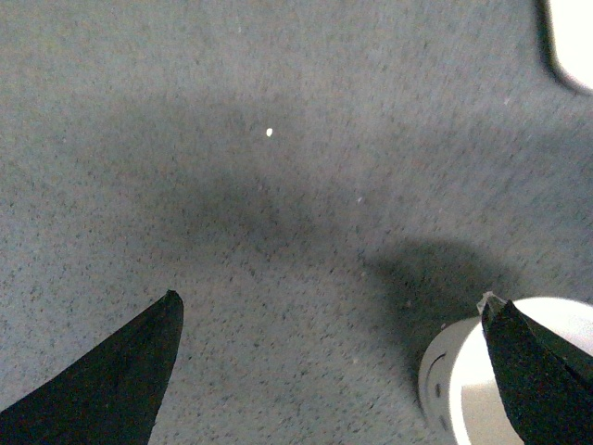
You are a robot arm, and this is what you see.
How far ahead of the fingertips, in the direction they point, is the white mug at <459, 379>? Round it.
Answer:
1 inch
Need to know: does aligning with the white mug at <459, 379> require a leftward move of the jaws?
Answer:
nope
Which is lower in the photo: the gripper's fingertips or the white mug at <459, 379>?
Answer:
the white mug at <459, 379>
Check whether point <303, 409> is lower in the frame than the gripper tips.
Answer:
yep
